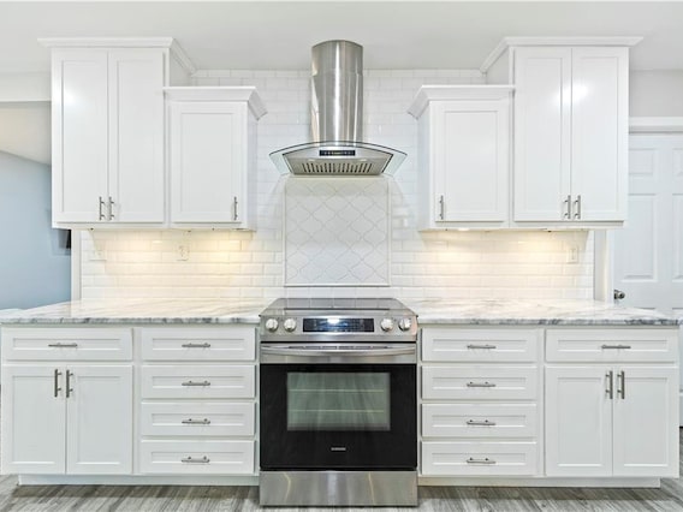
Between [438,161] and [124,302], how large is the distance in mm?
2172

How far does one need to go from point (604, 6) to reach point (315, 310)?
2162 mm

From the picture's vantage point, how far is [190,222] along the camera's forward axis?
2.79m

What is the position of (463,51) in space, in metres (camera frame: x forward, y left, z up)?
(2.96, -0.76, 1.28)

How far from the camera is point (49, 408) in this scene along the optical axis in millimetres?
2338

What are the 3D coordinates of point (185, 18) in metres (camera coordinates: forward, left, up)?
(2.51, 0.84, 1.28)

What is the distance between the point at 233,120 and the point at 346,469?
6.63 feet

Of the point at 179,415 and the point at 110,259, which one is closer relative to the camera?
the point at 179,415

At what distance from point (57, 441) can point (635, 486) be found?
9.81 feet

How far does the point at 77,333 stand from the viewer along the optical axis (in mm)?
2345

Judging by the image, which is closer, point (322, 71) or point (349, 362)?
point (349, 362)

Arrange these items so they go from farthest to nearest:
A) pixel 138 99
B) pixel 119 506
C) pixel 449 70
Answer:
pixel 449 70, pixel 138 99, pixel 119 506

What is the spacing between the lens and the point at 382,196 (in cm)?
319

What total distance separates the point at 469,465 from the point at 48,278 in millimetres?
5419

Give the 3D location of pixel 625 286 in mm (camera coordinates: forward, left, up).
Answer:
(3344, -1974, -213)

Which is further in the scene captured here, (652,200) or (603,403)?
(652,200)

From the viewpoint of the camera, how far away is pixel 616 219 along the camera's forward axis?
2.81m

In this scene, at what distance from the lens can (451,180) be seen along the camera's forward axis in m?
2.83

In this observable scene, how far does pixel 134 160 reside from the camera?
2.73m

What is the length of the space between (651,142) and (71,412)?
3.97 meters

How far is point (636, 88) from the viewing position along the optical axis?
10.8 feet

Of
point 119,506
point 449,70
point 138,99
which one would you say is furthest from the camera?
point 449,70

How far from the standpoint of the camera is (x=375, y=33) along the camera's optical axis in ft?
8.91
